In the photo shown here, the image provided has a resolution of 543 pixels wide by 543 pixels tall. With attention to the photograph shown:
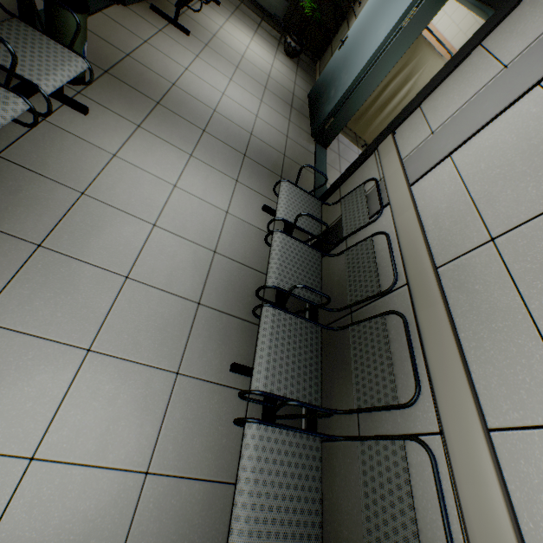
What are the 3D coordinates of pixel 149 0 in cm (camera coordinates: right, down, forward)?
(-168, -372, 384)

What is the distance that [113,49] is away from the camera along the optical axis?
2912 millimetres

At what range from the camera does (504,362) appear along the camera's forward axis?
112 centimetres

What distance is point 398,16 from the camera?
3198mm

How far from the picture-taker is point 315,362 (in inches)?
66.9

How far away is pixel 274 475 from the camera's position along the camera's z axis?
126cm

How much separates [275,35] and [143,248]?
6.44 metres

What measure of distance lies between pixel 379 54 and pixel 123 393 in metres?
4.41

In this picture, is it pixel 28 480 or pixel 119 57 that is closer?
pixel 28 480

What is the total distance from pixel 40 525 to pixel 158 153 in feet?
8.30

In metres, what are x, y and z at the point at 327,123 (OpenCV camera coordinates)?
(0.83, -2.19, 4.11)

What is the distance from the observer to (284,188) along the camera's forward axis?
2.48m

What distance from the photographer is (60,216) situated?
1799 millimetres

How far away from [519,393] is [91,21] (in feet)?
15.2

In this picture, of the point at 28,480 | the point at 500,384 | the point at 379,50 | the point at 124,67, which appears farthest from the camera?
the point at 379,50

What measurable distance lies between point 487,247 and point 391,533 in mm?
1357

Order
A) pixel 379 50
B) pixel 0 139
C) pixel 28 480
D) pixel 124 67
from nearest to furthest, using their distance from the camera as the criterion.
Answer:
pixel 28 480 < pixel 0 139 < pixel 124 67 < pixel 379 50

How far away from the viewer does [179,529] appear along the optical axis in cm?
136

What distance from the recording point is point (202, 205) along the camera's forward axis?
8.16ft

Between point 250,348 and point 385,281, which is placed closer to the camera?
point 385,281

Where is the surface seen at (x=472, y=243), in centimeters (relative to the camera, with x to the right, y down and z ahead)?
(105, -14, 144)

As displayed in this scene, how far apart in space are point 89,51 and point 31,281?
252 centimetres

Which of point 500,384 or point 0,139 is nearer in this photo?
point 500,384
